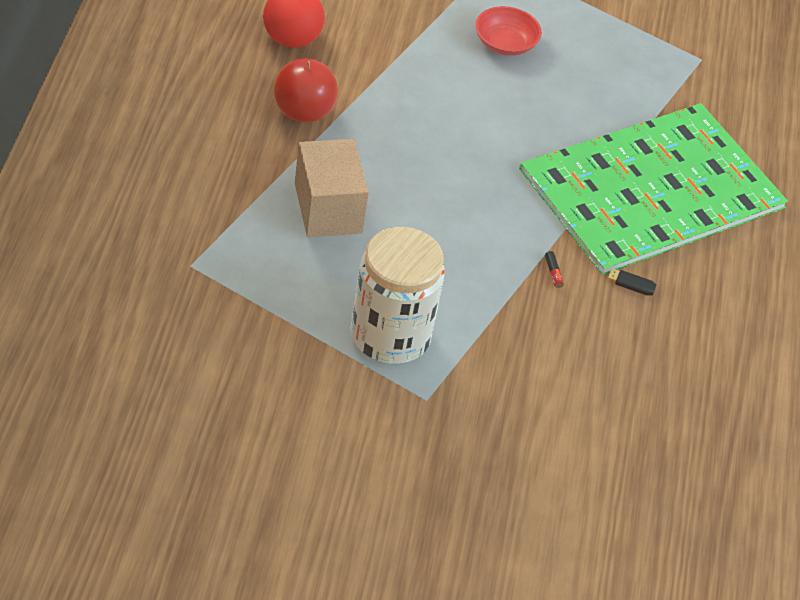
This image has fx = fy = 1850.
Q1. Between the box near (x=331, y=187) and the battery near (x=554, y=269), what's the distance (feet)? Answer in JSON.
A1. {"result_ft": 0.8}

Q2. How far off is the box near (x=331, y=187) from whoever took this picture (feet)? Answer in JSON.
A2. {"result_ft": 6.3}

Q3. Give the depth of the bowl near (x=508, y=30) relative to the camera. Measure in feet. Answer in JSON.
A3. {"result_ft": 7.2}

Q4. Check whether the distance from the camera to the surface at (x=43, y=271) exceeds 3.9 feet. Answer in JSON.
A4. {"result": true}

